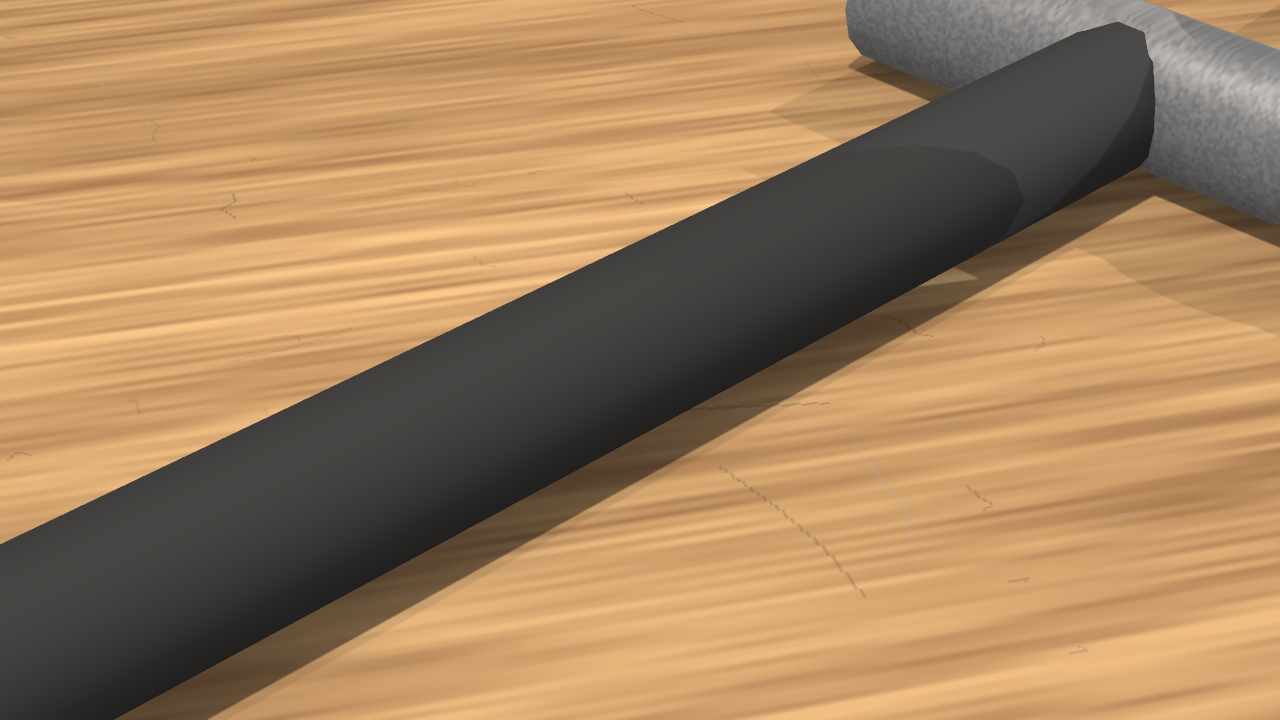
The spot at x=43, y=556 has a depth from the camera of 31cm.
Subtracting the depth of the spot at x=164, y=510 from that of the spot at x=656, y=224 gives 11cm.
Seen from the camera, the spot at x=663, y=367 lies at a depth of 36cm.
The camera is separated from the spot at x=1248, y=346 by 40cm.
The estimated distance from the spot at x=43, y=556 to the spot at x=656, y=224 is 15cm.
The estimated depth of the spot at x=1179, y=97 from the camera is 43cm.
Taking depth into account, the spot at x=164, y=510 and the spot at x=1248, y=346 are 17cm apart.
